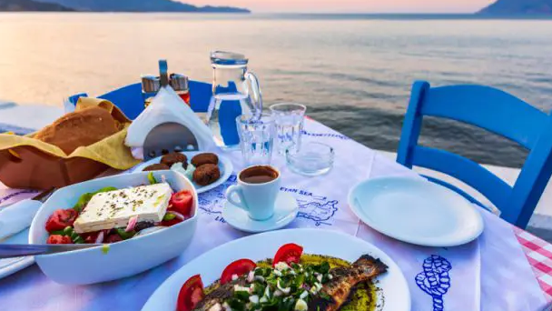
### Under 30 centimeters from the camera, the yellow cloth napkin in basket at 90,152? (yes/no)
No

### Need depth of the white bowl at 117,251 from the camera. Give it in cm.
45.4 centimeters

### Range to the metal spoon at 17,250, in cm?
43.0 centimeters

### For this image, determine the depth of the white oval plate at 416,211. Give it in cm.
62.6 centimeters

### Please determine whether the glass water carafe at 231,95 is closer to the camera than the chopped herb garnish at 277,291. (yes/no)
No

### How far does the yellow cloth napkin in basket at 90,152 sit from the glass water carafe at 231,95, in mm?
329 millimeters

